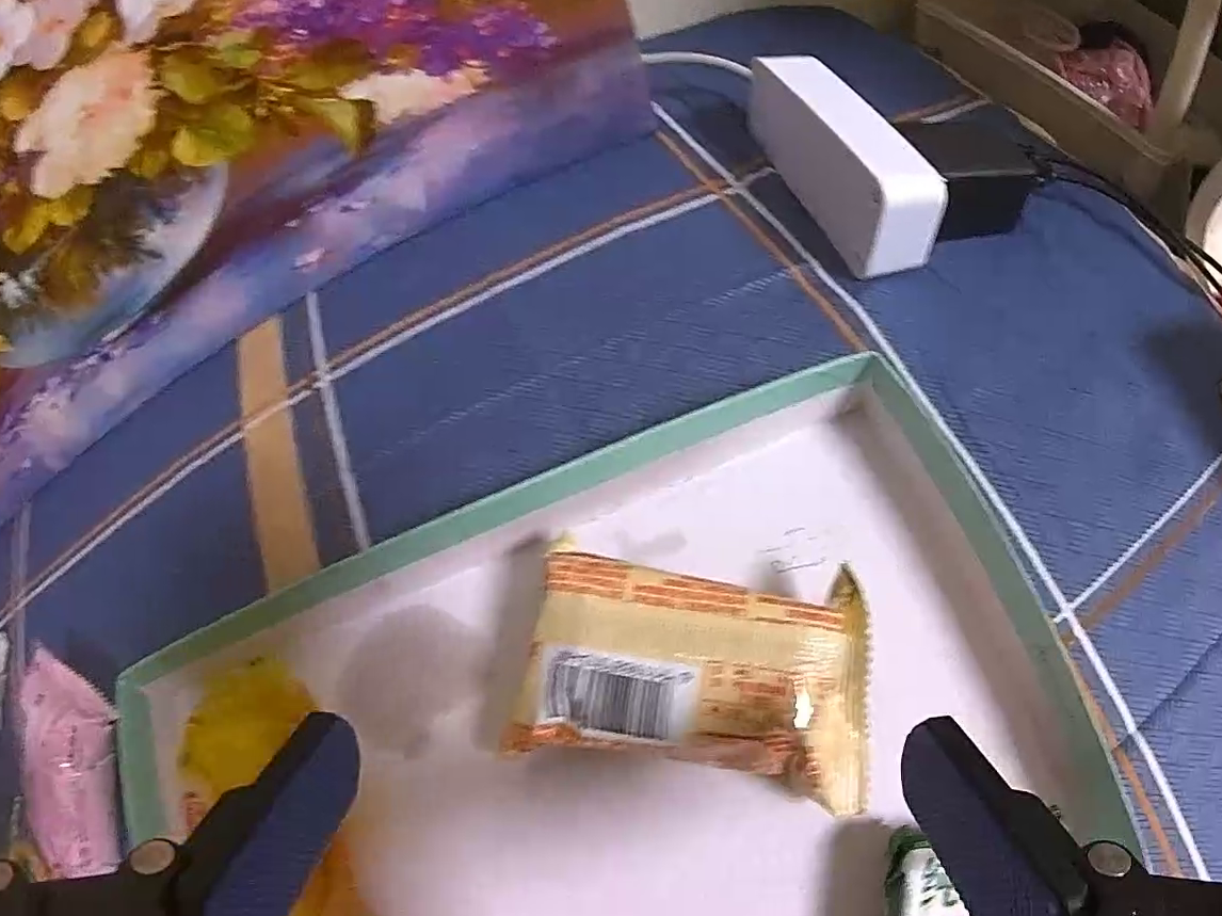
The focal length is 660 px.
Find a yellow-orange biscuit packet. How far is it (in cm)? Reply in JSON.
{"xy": [680, 667], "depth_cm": 15.2}
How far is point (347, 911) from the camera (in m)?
0.165
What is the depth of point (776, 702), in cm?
14.6
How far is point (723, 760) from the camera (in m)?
0.157
